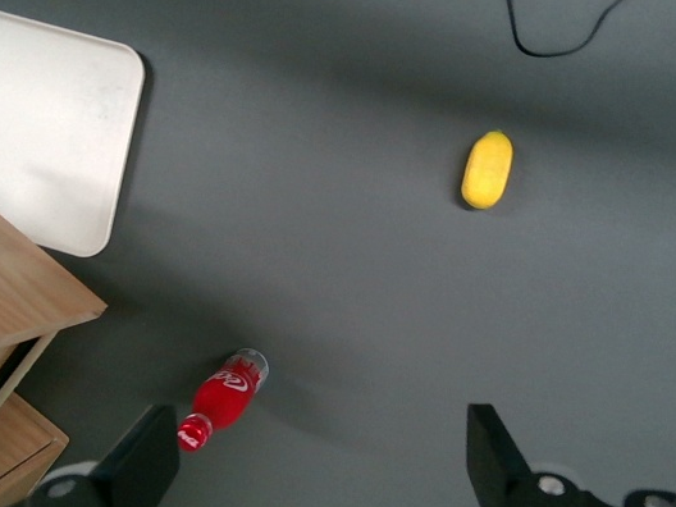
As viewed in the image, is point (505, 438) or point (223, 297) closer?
point (505, 438)

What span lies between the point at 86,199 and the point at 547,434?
653mm

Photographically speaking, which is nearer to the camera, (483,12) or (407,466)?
(483,12)

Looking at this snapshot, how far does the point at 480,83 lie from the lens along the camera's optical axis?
22.55 inches

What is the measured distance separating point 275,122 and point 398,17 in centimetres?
19.1

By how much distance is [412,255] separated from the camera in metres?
0.602

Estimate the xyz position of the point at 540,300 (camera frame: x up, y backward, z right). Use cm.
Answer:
(-5.7, -59.4, 24.7)

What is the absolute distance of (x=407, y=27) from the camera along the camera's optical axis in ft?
1.879

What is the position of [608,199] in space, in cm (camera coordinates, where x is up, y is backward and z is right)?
(6.5, -57.4, 32.1)

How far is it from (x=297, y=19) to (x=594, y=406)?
0.595 m

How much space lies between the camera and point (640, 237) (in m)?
0.576

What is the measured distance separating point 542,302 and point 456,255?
11.9cm

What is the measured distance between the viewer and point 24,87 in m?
0.620

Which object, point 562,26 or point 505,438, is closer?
point 505,438

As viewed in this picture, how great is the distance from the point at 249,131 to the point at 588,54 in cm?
41.0

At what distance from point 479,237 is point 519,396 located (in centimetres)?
20.5

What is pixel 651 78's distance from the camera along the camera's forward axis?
55.6 cm

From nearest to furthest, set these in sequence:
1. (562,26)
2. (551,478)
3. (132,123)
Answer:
(551,478) < (562,26) < (132,123)

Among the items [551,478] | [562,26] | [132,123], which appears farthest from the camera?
[132,123]

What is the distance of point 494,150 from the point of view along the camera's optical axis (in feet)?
1.762

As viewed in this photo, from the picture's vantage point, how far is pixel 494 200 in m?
0.549

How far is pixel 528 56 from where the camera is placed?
0.565 metres

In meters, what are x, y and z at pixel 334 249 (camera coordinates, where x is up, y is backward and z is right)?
(0.006, -0.609, -0.004)
